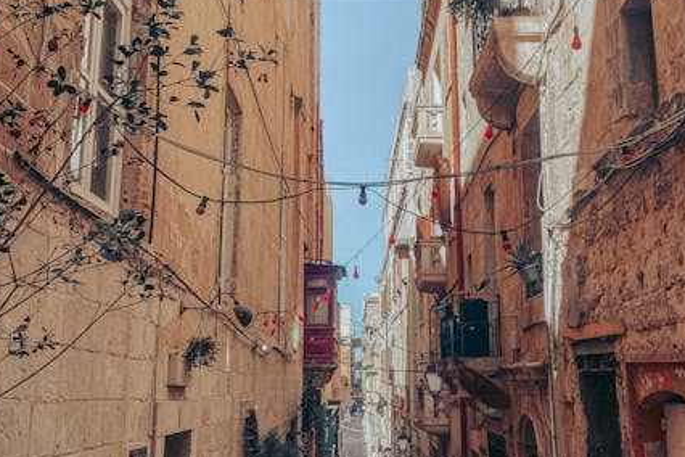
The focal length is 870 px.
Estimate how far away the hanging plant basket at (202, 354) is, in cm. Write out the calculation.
Opposite edges: (184, 352), (217, 352)
Real span ≈ 26.3 cm
Span in the image = 217 - 184 = 33 px
Depth = focal length × real span / span in the image = 870 × 26.3 / 33 = 693.4 cm
